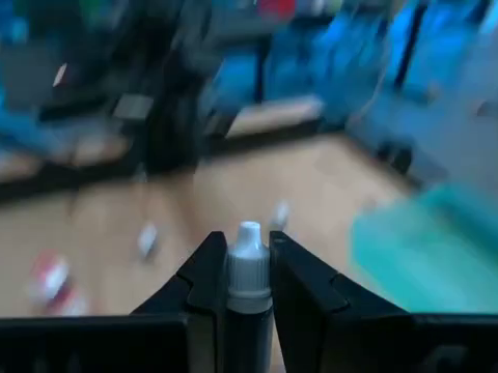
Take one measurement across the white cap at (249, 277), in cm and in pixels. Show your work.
Actual span ~ 2.7 cm
Opposite edges: (249, 222), (249, 313)
Apparent span = 313 - 222 = 91 px
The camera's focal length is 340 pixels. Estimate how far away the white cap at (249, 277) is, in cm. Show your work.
Distance = focal length * actual span / apparent span = 340 * 2.7 / 91 = 10.1 cm
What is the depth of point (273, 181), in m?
0.58
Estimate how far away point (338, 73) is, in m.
3.29
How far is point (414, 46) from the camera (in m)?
2.79
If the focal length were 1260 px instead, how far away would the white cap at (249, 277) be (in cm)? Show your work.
Distance = focal length * actual span / apparent span = 1260 * 2.7 / 91 = 37.4 cm
